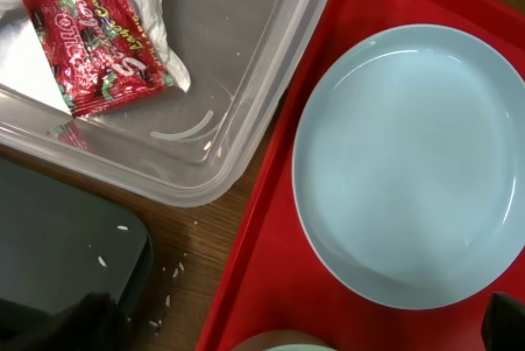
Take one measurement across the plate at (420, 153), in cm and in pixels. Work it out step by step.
True size ≈ 19.0 cm
Opposite edges: (419, 25), (419, 308)
Size in pixels = 308 − 25 = 283 px
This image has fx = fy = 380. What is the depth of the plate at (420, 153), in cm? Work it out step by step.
Depth = focal length × true size / size in pixels = 380 × 19.0 / 283 = 25.5 cm
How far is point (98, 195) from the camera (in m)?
0.22
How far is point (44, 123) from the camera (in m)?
0.21
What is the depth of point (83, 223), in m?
0.22
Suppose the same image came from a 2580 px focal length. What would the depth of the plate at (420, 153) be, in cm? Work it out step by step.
Depth = focal length × true size / size in pixels = 2580 × 19.0 / 283 = 173.2 cm
